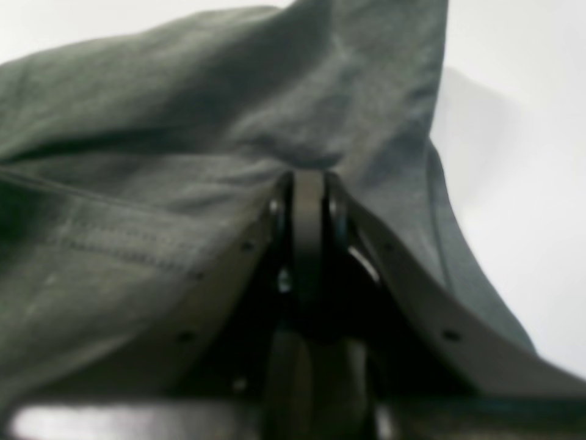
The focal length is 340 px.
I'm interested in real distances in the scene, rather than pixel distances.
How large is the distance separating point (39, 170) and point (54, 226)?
0.025 metres

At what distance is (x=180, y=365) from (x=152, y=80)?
0.440 feet

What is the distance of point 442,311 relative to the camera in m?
0.061

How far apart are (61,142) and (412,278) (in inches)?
5.94

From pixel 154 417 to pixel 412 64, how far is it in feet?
0.506

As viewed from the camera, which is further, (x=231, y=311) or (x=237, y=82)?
(x=237, y=82)

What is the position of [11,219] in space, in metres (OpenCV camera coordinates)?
(-0.114, 0.000, 0.142)

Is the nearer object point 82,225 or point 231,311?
point 231,311

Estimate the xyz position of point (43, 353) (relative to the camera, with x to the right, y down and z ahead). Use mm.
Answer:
(-92, 49, 128)

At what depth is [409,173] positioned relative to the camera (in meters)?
0.134

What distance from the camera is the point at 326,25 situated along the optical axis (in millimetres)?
153

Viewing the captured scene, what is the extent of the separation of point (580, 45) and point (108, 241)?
24.6 centimetres

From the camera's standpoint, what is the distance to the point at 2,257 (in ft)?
0.465

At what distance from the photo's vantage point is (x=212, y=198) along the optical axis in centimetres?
13.9

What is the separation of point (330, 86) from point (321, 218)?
3.09 inches

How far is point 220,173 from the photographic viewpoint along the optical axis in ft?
0.467

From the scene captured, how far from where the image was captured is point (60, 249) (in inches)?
5.44

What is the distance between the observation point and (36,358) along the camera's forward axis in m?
0.128

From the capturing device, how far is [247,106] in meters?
0.148

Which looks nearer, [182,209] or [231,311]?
[231,311]

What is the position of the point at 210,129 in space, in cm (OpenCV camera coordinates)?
(-3.5, -3.9, 14.7)
